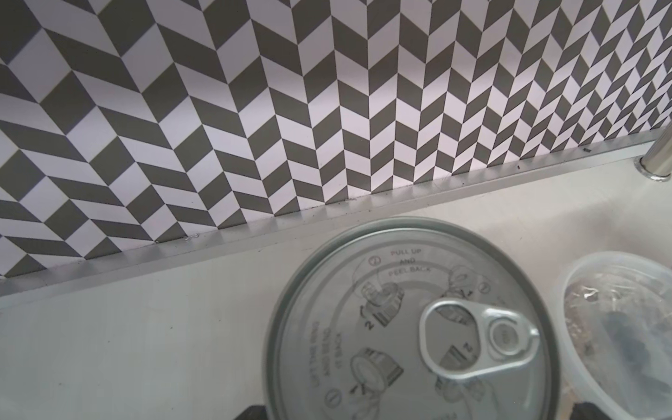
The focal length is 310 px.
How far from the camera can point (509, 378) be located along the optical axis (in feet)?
0.218

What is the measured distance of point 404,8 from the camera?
21.9 cm

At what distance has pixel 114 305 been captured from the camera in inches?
7.33

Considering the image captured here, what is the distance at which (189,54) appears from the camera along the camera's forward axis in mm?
217

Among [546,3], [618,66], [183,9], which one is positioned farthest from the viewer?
[618,66]

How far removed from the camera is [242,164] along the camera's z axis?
0.902ft

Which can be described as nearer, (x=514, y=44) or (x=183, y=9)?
(x=183, y=9)

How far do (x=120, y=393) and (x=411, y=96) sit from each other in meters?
0.254

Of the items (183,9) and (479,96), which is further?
(479,96)

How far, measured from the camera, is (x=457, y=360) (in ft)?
0.233

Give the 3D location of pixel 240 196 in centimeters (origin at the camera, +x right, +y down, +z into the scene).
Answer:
(-7.7, -0.9, 29.6)

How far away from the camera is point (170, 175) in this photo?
269 millimetres

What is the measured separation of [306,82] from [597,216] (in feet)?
0.772

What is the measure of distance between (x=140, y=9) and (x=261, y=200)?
14.4 cm

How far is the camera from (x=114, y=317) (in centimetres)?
18.2

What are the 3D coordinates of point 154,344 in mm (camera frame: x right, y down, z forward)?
(-84, 62, 169)

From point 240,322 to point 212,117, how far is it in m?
0.140

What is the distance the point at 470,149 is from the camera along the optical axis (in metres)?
0.319

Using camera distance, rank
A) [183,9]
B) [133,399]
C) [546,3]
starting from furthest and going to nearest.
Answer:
[546,3], [183,9], [133,399]

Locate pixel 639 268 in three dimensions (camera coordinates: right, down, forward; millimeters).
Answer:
(122, 21, 101)

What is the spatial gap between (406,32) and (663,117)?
42.7cm

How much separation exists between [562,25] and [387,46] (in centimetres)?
16.3
